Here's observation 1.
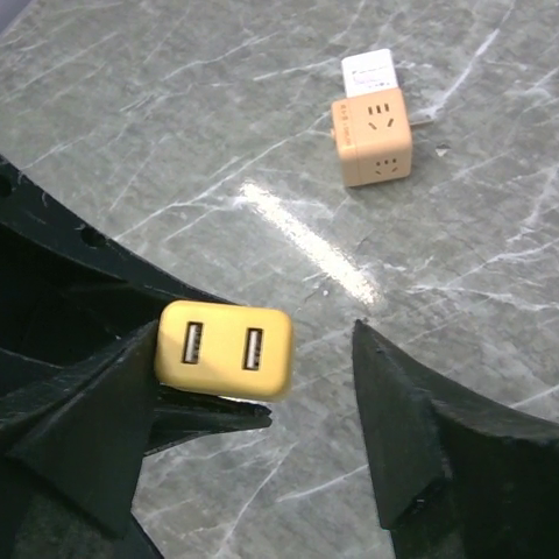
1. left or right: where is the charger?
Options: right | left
right
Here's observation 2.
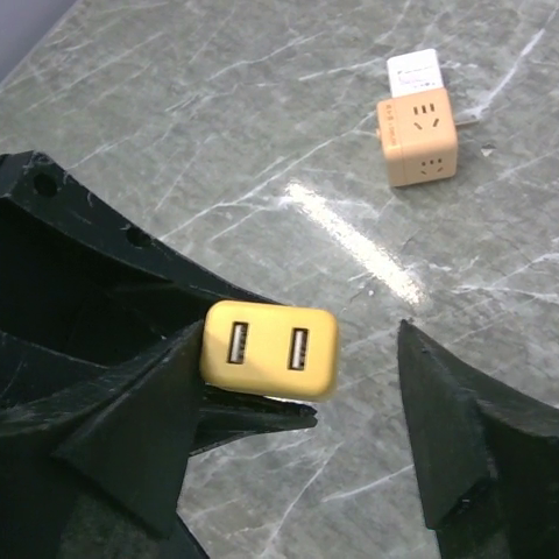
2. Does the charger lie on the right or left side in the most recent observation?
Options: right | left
right
